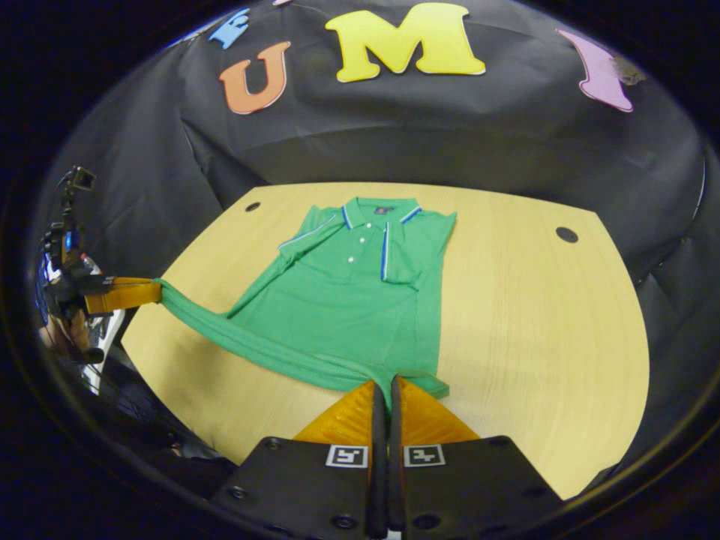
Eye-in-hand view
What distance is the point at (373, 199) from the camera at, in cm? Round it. Roughly 56 cm from the viewpoint.
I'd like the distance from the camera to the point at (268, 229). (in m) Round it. Approximately 0.57 m.
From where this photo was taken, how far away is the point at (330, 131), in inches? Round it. Maybe 22 in.
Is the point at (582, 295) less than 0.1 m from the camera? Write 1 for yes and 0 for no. 0
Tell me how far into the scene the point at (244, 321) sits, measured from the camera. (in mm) 364 mm from the camera.
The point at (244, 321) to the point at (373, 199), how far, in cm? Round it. Estimated: 42 cm.
